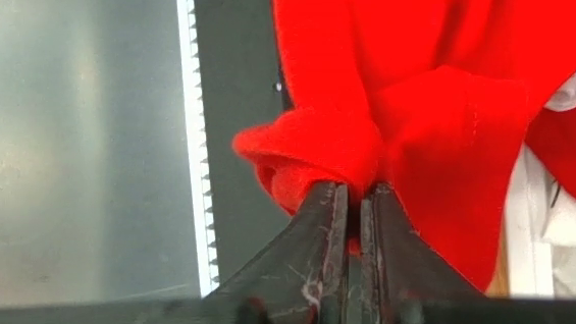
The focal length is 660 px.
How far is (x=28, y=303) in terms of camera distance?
465 mm

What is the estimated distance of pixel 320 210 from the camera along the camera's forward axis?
118 millimetres

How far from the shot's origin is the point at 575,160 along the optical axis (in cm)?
24.9

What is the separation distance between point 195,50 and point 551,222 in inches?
11.38

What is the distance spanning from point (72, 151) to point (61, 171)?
16mm

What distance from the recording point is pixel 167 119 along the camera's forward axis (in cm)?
46.1

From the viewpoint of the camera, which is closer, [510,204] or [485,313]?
[485,313]

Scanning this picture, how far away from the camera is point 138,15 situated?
0.480 m

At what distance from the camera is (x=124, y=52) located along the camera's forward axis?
0.478 metres

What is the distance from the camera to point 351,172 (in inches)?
5.36

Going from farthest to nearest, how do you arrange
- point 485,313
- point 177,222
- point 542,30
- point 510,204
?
point 177,222 > point 510,204 > point 542,30 > point 485,313

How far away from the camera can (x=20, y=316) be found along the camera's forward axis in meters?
0.037

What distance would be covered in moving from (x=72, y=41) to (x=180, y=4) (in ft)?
0.277

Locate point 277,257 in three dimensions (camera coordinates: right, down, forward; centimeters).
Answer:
(-0.1, 1.4, 9.7)

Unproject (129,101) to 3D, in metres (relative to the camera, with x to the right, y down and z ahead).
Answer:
(-0.108, -0.043, 0.471)

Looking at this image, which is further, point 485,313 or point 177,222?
point 177,222

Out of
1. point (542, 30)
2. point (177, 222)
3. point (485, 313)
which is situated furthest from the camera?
point (177, 222)

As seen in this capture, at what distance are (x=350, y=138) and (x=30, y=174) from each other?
389 millimetres

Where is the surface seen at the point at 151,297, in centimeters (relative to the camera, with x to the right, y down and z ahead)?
(-8.6, 8.6, 44.4)

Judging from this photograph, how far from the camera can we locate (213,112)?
453 millimetres

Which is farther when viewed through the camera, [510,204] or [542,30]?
[510,204]

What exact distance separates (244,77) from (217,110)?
0.093 feet

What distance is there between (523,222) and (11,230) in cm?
35.7
